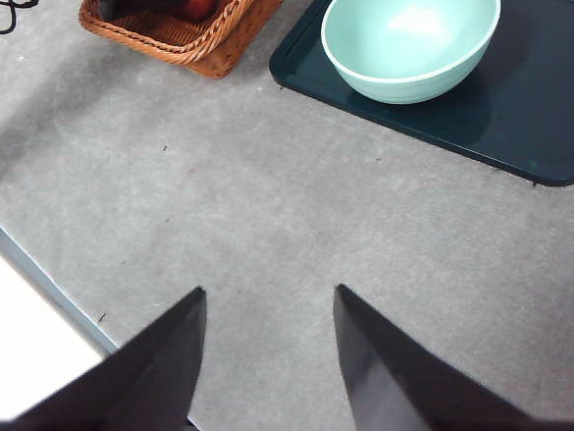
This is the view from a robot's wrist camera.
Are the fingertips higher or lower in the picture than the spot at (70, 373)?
higher
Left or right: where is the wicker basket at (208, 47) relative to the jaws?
left
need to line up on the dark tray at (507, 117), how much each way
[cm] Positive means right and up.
(+16.8, +0.9)
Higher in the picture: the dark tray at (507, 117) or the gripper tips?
the dark tray at (507, 117)
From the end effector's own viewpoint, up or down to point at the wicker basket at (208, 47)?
up
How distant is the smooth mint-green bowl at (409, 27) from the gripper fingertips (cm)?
31.7
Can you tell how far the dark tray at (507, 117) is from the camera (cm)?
31.2
